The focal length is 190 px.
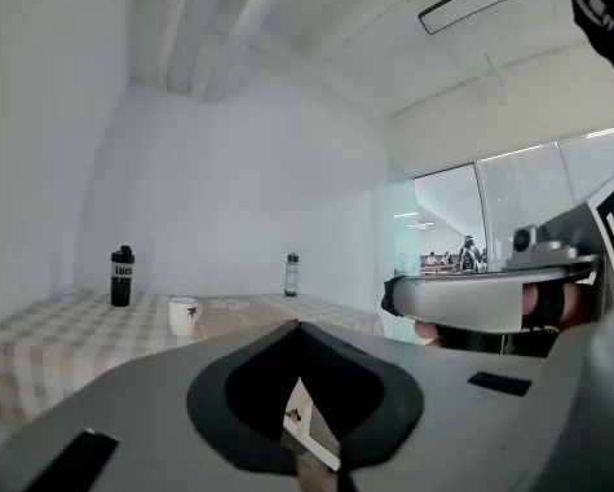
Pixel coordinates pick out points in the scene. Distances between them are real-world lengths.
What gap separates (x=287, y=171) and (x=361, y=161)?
102.9cm

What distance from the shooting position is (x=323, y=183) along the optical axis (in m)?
1.533

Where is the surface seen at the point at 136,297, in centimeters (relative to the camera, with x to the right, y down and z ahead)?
(-71.6, 23.9, 66.2)

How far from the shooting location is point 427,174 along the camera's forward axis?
2639 mm

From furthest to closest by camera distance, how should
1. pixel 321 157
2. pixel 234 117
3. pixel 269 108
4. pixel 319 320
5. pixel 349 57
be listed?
pixel 349 57 → pixel 321 157 → pixel 269 108 → pixel 234 117 → pixel 319 320

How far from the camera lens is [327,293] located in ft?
4.960

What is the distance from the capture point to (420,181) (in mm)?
2824

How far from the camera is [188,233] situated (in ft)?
2.952

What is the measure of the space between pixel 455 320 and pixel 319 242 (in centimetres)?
139.7

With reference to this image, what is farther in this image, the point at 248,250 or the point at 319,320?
the point at 248,250

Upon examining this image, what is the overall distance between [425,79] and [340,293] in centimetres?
306.0

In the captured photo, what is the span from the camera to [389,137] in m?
2.710

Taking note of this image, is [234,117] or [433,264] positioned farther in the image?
[433,264]

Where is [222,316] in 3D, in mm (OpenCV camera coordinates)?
(-306, 266, 675)

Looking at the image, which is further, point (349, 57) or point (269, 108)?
point (349, 57)

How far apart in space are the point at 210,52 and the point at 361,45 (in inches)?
72.21

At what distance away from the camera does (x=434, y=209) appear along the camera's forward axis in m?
2.775

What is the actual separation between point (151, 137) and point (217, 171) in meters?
0.410

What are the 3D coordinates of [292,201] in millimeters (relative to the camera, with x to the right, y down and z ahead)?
(-99, -311, 1328)

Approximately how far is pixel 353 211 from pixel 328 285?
2.375 ft

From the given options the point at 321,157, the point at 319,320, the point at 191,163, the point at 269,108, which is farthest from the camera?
the point at 321,157

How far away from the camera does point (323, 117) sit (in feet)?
5.223

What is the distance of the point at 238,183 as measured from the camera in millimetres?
1076
